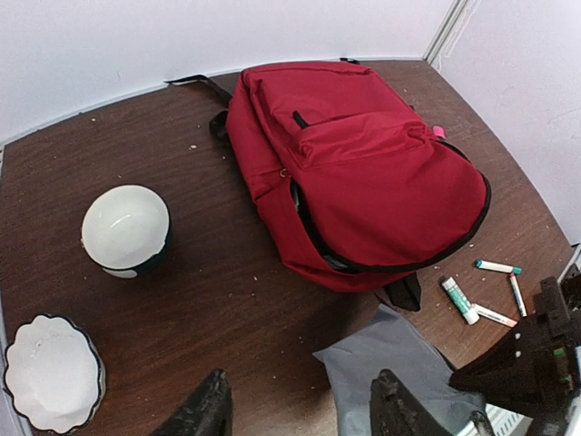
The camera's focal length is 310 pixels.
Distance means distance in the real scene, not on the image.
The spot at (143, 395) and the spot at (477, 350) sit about 0.474 meters from each other.
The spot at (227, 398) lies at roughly 0.090 meters from the camera.
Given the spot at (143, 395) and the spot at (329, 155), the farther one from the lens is the spot at (329, 155).
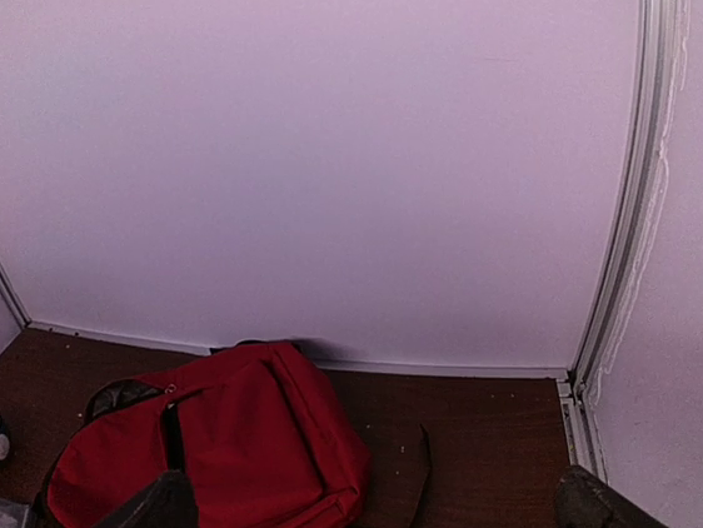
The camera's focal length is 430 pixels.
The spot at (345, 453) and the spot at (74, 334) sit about 0.666 meters from each other.
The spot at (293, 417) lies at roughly 0.500 meters from the camera.
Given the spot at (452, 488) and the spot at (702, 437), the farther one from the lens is the spot at (452, 488).
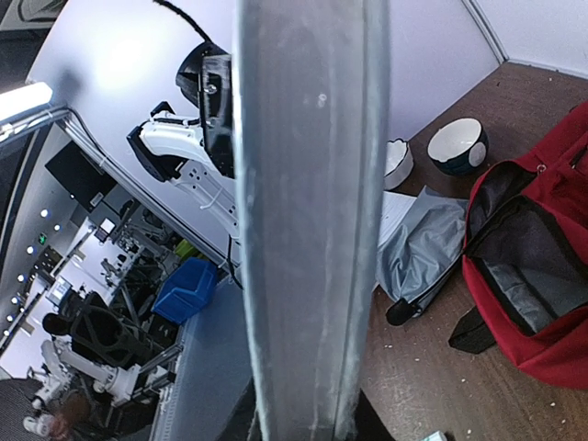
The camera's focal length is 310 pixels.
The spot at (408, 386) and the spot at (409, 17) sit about 0.767 meters from each other.
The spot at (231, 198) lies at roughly 0.589 meters from the camera.
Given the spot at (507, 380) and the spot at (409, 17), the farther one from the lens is the spot at (409, 17).
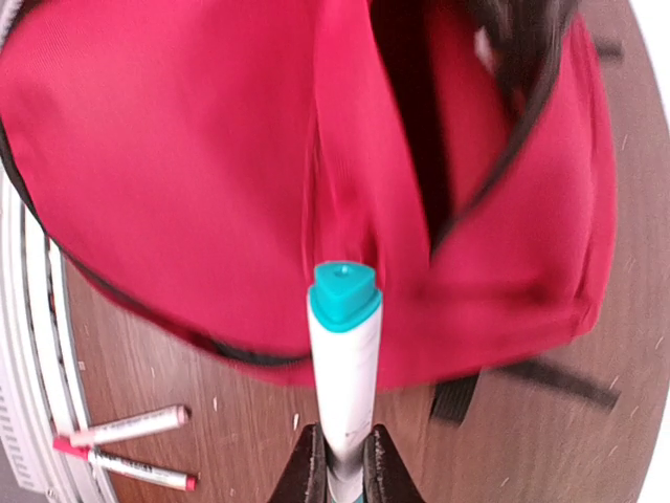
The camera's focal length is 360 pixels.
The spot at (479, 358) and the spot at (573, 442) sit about 0.263 meters from each other.
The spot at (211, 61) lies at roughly 0.115 meters from the camera.
